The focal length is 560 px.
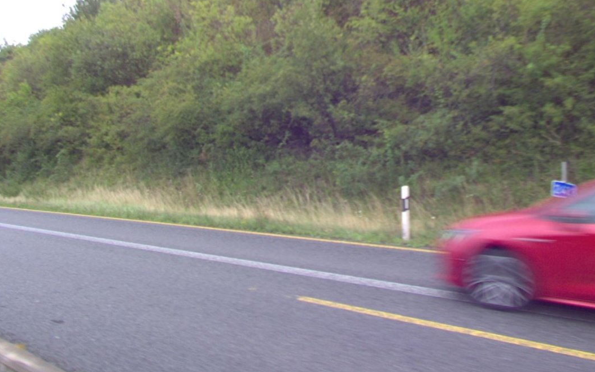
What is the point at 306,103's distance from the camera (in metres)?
17.1

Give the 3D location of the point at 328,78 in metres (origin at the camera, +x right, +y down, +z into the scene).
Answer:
(0.93, -3.05, 16.34)

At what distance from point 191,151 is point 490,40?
1095 cm

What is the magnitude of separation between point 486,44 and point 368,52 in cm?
338

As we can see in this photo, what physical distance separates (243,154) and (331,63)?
13.8 ft

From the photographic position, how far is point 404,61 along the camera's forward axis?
15222mm

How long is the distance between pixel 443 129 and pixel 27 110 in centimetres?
2871

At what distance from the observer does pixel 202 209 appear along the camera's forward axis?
56.0ft

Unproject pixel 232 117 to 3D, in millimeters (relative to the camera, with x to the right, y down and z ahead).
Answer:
(-2115, -2222, 18641)

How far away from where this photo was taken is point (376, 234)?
11128 millimetres

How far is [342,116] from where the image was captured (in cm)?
1525

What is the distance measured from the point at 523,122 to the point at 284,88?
261 inches

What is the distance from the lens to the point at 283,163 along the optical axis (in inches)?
661

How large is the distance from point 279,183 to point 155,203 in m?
4.94

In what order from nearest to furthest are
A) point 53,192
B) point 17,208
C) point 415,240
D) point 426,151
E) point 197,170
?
point 415,240 < point 426,151 < point 197,170 < point 17,208 < point 53,192

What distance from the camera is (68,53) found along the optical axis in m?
31.3

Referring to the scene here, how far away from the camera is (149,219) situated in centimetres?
1631

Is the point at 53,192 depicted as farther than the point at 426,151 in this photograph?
Yes

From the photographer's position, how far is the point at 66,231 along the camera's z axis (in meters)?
13.7

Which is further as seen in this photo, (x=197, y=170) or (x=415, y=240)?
(x=197, y=170)

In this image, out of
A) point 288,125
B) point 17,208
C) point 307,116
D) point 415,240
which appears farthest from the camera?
point 17,208

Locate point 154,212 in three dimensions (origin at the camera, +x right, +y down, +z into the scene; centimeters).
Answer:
(-424, 76, 1708)

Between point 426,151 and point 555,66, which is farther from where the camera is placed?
point 426,151
